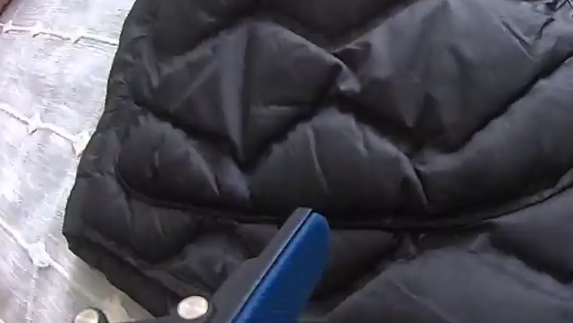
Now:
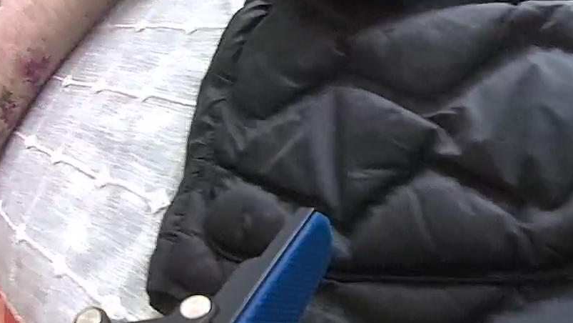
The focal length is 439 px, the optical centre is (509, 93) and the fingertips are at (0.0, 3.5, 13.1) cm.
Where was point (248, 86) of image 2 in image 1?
[168, 22]
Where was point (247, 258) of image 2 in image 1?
[155, 201]
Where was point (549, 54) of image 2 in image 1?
out of view
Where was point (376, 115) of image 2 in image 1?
[285, 50]
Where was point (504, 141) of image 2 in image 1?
[406, 79]
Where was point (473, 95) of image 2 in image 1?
[380, 31]
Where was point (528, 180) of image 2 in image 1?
[426, 120]
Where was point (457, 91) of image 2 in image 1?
[366, 27]
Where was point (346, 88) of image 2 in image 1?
[260, 23]
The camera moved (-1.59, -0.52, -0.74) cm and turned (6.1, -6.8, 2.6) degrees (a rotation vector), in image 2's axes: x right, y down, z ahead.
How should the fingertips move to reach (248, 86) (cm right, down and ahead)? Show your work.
In image 1: (168, 22)
Lens distortion: too large to triangulate
Depth: about 19.2 cm
Right of the camera: about -13.1 cm
Down from the camera: about -0.4 cm
Offset = (right, down, depth) - fingertips = (-13.1, -0.4, 19.2) - (0.0, 3.5, 13.1) = (-13.1, -3.9, 6.1) cm
Between the fingers? no
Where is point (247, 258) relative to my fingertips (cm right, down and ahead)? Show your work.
In image 1: (155, 201)
Lens distortion: too large to triangulate
Depth: about 14.3 cm
Right of the camera: about -10.4 cm
Down from the camera: about 6.6 cm
Offset = (right, down, depth) - fingertips = (-10.4, 6.6, 14.3) - (0.0, 3.5, 13.1) = (-10.4, 3.1, 1.2) cm
Between the fingers? no
